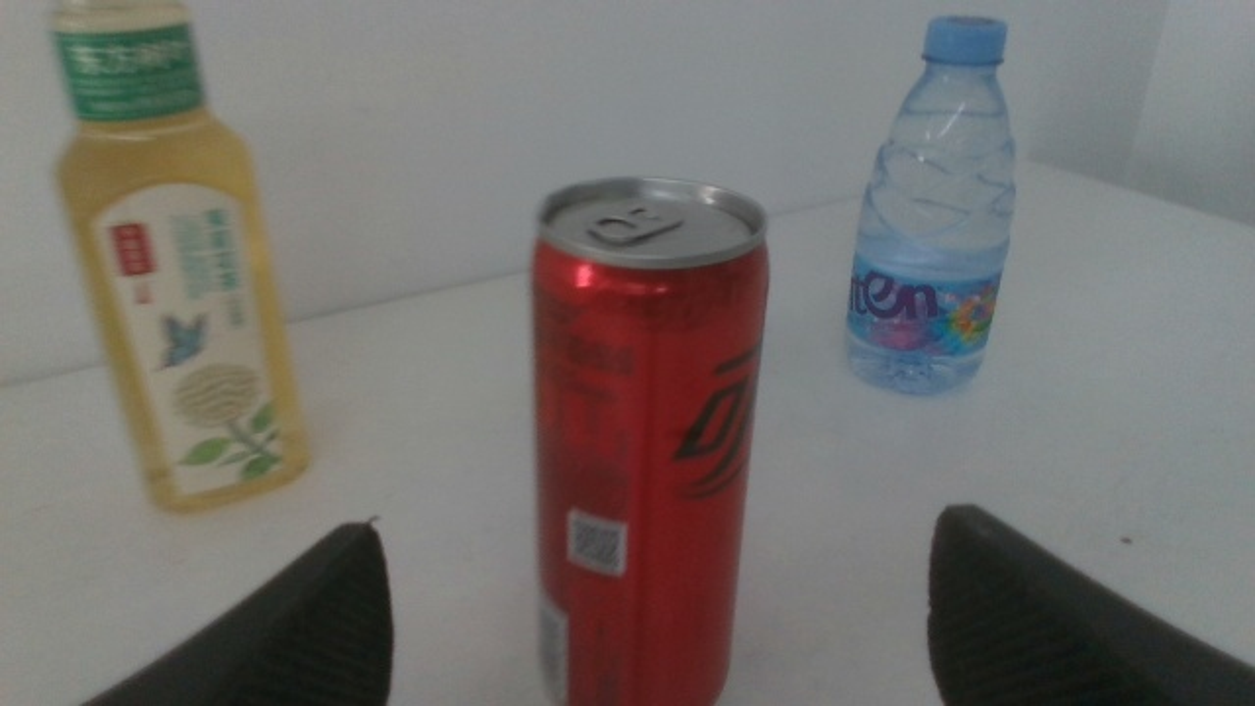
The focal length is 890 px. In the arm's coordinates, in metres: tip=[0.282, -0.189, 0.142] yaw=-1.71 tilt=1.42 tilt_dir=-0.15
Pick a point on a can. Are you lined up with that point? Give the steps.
Can: at (642, 442)
Spot straight below the gripper: below the picture
Gap right in the picture ≈ 0.002 m
Gap up in the picture ≈ 0.075 m
Picture right, in the arm's axes = (cos(yaw), sin(yaw)) = (cos(-1.71), sin(-1.71)) = (-0.139, -0.990)
Picture up, in the arm's axes = (-sin(yaw), cos(yaw)) = (0.990, -0.139)
Move = gap right × picture right + gap up × picture up = 0.002 × (-0.139, -0.990) + 0.075 × (0.990, -0.139) = (0.074, -0.012) m
New position = tip + move = (0.282, -0.189) + (0.074, -0.012) = (0.356, -0.201) m
Length of the move = √(0.074² + (-0.012)²) = 0.075 m
Lined up (within 0.02 m)? 0.075 ≥ 0.02, so no
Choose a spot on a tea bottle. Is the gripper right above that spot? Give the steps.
Tea bottle: at (179, 265)
Spot straight below the gripper: below the picture
Gap right in the picture ≈ -0.149 m
Gap up in the picture ≈ 0.183 m
Picture right, in the arm's axes = (cos(yaw), sin(yaw)) = (cos(-1.71), sin(-1.71)) = (-0.139, -0.990)
Picture up, in the arm's axes = (-sin(yaw), cos(yaw)) = (0.990, -0.139)
Move = gap right × picture right + gap up × picture up = -0.149 × (-0.139, -0.990) + 0.183 × (0.990, -0.139) = (0.202, 0.122) m
New position = tip + move = (0.282, -0.189) + (0.202, 0.122) = (0.484, -0.067) m
Length of the move = √(0.202² + 0.122²) = 0.236 m
Lined up (within 0.02 m)? 0.236 ≥ 0.02, so no
